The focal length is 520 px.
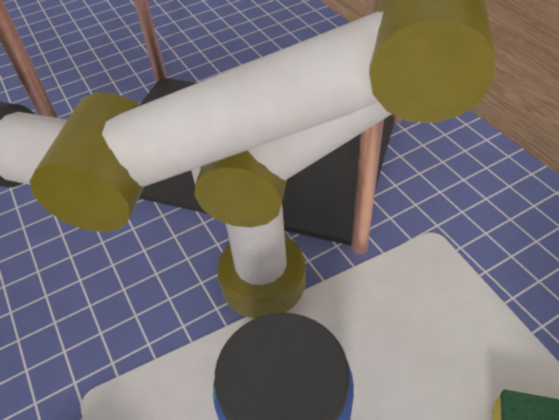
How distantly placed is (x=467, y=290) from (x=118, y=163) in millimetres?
349

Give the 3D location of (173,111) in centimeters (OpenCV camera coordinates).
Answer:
(-6.3, -5.9, 31.1)

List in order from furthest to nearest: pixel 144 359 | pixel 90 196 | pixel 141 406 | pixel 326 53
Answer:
pixel 144 359 > pixel 141 406 > pixel 90 196 > pixel 326 53

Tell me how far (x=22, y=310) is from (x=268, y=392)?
1.082ft

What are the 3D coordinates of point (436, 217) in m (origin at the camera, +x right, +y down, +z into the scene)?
(0.169, 0.008, 0.563)

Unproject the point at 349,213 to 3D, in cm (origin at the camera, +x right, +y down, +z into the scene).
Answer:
(7.6, 0.3, 56.2)

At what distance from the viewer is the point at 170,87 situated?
0.730 metres

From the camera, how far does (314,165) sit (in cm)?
61.3

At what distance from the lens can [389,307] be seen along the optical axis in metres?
0.493

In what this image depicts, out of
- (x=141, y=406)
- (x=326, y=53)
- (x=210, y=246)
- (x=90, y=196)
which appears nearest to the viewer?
(x=326, y=53)

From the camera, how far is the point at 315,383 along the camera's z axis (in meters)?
0.299

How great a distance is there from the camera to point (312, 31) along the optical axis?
82.0 centimetres

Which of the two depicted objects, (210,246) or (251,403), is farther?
(210,246)

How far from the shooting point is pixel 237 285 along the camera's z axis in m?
0.476

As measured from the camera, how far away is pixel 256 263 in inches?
17.74

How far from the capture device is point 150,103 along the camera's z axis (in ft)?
1.065

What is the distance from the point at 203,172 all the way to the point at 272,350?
0.130 m

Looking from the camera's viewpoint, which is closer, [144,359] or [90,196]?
[90,196]

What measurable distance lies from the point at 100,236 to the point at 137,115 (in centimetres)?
28.6

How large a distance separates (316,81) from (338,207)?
0.291 meters

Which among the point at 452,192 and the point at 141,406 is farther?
the point at 452,192

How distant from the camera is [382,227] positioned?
55.8 cm

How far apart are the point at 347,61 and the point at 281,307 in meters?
0.263
